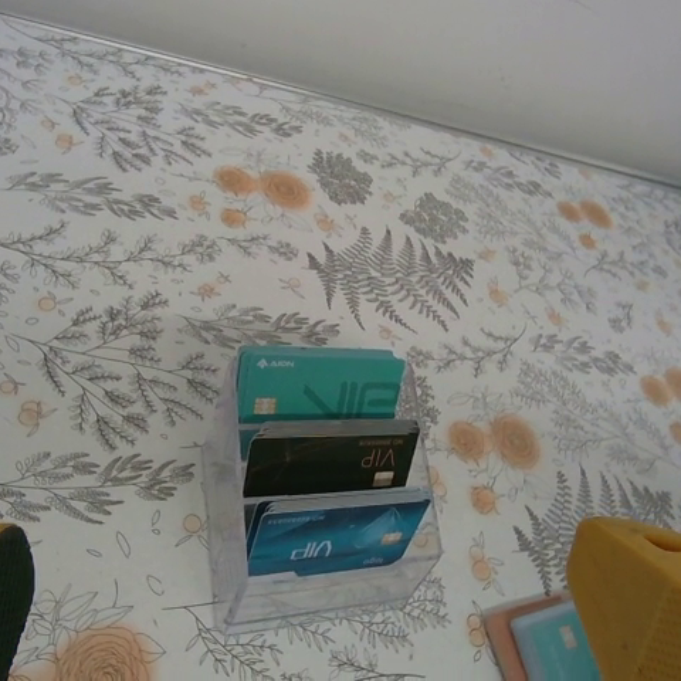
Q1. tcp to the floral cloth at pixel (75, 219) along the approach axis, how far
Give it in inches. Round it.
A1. 11 in

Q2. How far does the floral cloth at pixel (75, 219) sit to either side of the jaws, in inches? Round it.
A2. Left by 6 in

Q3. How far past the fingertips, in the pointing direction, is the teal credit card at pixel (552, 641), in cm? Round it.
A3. 14 cm

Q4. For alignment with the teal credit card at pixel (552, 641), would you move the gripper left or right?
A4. Right

